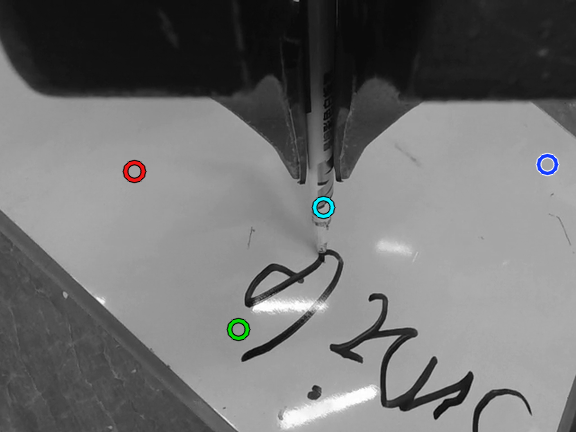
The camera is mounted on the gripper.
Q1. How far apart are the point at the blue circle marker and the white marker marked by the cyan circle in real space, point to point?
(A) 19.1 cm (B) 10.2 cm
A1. A

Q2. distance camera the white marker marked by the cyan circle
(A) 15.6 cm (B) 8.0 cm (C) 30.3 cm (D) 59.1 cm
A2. A

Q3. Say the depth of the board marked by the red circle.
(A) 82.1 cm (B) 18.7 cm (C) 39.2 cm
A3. B

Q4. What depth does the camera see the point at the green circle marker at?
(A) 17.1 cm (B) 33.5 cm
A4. A

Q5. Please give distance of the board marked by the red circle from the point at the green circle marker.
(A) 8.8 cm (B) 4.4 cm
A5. A

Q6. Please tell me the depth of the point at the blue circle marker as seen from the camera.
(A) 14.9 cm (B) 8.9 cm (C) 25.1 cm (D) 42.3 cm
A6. C

